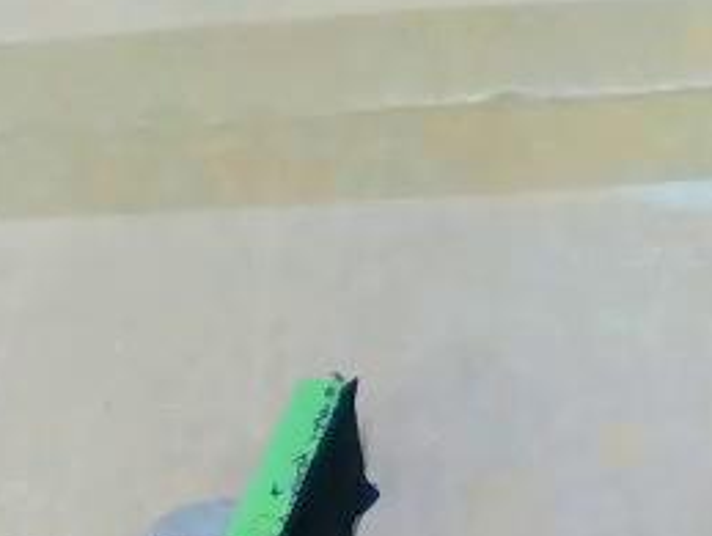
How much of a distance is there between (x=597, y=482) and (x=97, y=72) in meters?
0.133

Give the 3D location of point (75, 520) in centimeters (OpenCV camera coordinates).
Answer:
(-4.8, 4.2, 16.1)

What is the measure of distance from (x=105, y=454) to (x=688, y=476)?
95 mm

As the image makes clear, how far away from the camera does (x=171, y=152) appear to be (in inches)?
7.65

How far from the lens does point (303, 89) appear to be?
196mm

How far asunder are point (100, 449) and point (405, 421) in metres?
0.053

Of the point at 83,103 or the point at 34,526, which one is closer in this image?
the point at 34,526

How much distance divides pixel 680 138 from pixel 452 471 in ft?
0.245

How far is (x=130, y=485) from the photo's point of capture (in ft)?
0.532

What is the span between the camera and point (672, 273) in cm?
16.3

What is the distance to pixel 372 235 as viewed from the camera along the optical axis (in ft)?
0.582

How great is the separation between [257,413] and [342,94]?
0.217 ft

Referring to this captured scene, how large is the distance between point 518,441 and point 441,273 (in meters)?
0.033

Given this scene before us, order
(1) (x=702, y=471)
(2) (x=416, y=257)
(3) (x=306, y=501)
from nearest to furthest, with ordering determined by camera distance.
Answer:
(3) (x=306, y=501) → (1) (x=702, y=471) → (2) (x=416, y=257)

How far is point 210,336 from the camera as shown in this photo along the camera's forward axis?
0.173 metres

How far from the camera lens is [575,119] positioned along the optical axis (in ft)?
0.595

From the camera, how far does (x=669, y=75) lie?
0.604ft

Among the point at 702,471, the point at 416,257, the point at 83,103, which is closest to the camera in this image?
the point at 702,471

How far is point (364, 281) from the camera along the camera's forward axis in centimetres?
17.3

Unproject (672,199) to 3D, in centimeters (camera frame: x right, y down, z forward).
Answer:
(5.5, -1.2, 16.9)

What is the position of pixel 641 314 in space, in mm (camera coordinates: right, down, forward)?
(47, 8, 160)

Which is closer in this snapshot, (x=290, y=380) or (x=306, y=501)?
(x=306, y=501)

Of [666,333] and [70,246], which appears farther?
[70,246]
